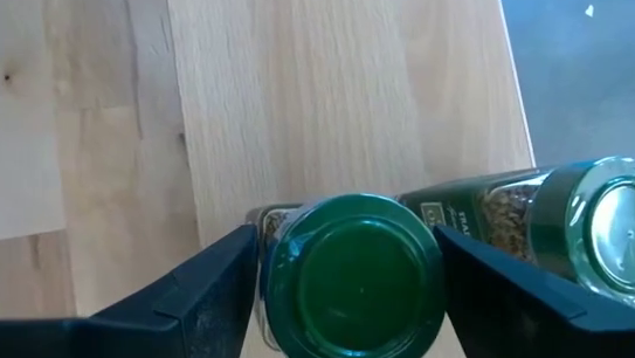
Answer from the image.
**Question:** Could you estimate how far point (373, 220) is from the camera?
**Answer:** around 8.9 centimetres

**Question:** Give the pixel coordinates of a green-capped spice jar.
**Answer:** (353, 282)

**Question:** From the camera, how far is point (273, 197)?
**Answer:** around 19.1 centimetres

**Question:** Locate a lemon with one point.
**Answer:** not visible

